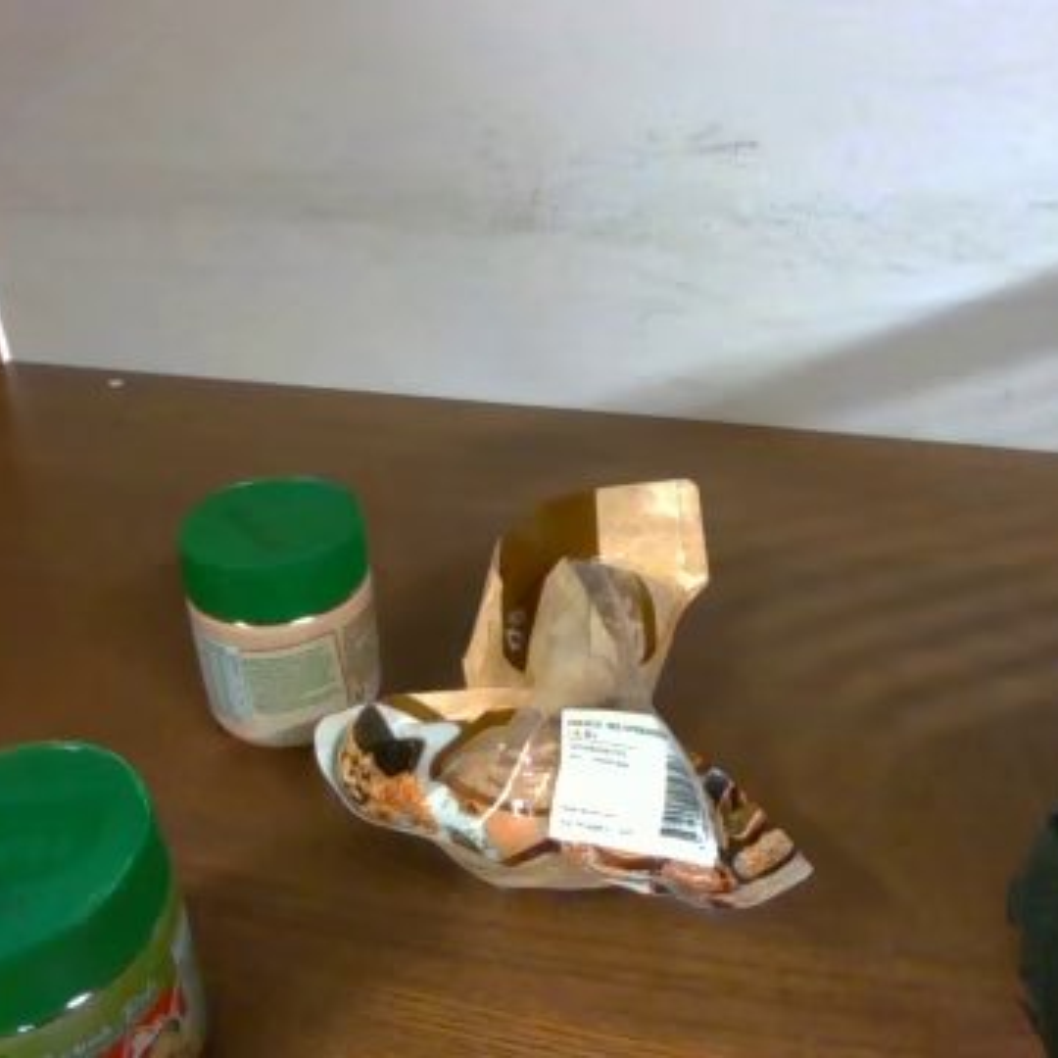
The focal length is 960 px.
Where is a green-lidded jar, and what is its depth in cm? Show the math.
Position in the image: (271, 542)
Endpoints: (266, 479), (295, 745)
Size in the image = sqrt((295 - 266)^2 + (745 - 479)^2) = 268 px
Actual size ≈ 10.0 cm
Distance = focal length * actual size / size in the image = 960 * 10.0 / 268 = 35.8 cm
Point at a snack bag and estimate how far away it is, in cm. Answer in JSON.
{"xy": [530, 768], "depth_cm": 27.7}
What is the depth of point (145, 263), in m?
0.662
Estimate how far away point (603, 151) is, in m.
0.560
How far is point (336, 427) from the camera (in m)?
0.621
